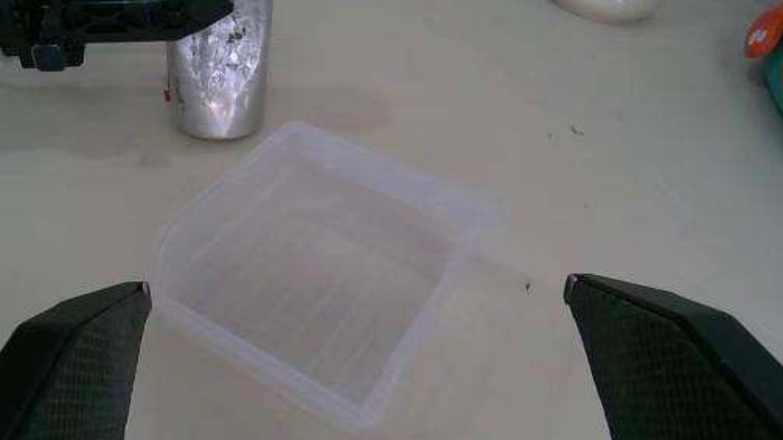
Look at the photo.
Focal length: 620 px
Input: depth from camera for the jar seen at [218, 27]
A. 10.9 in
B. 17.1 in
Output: A
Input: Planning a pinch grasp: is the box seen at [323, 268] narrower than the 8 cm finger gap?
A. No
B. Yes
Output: A
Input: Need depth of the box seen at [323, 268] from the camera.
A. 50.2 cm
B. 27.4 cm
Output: B
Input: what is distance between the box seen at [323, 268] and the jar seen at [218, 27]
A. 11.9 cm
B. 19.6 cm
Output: A
